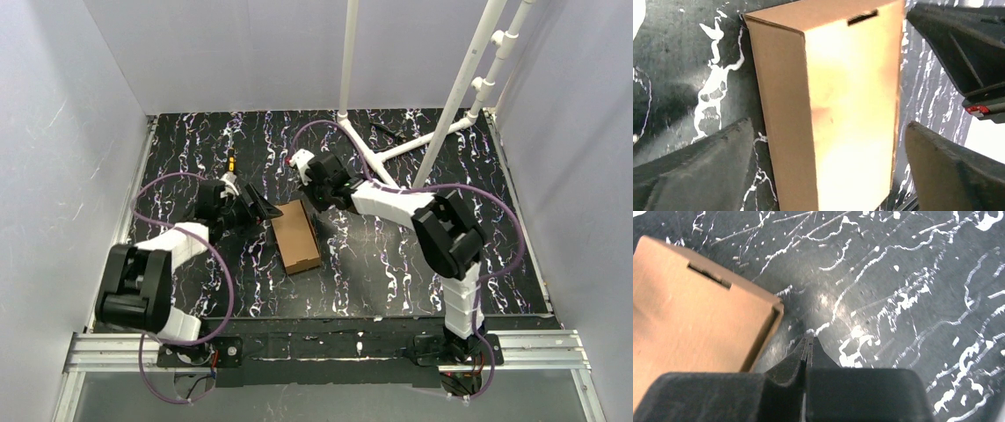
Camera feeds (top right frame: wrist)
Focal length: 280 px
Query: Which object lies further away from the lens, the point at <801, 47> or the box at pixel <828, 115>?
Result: box at pixel <828, 115>
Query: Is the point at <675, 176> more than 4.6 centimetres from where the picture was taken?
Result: yes
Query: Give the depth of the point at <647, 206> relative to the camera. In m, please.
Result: 0.068
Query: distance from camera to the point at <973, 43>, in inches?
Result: 7.5
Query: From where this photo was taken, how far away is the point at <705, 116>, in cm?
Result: 16.4
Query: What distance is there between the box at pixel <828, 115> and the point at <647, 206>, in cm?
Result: 10.6
